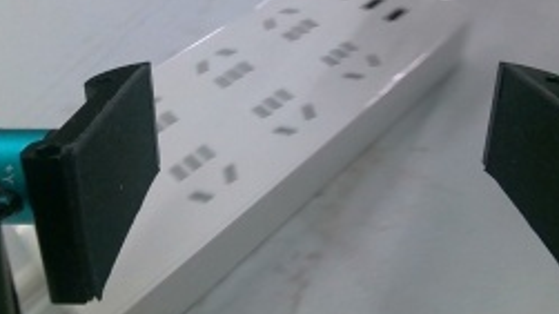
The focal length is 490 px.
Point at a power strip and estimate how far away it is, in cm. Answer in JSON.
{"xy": [283, 94], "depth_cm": 20.6}
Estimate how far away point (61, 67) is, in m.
0.270
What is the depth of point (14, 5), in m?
0.317
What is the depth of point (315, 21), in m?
0.240
